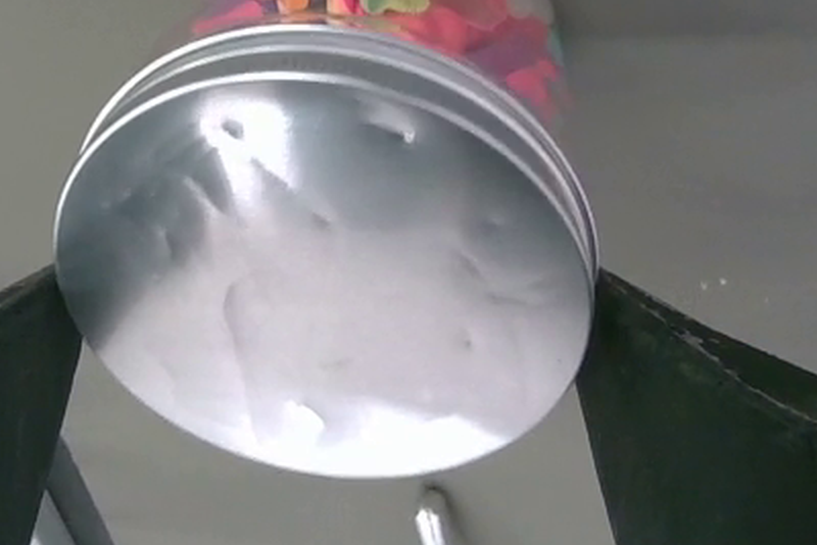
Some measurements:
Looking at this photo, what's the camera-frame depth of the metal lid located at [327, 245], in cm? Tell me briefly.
Depth: 11.4 cm.
